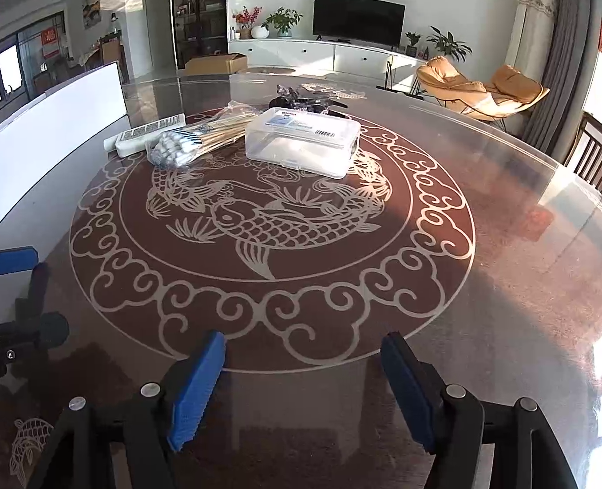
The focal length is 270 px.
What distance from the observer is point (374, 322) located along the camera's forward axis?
0.434 ft

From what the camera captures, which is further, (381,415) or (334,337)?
(334,337)

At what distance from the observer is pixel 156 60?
10.904ft

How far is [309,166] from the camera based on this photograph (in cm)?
21.4

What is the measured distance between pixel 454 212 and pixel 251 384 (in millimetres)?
194

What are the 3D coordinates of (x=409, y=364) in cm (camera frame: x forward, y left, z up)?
(8.5, -3.9, -4.2)

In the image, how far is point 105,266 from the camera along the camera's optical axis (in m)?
0.148

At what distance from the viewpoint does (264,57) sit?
7.987ft

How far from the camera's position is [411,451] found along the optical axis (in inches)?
3.42

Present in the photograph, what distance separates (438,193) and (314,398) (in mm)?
195

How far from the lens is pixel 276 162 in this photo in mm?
223

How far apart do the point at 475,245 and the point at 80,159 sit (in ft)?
1.450

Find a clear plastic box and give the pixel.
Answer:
[303,142]

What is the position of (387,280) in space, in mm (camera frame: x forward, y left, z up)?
(150, -50, -20)

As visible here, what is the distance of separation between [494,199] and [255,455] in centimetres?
28.3

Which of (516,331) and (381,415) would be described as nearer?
(381,415)

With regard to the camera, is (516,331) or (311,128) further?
(311,128)

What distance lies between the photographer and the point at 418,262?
161 millimetres
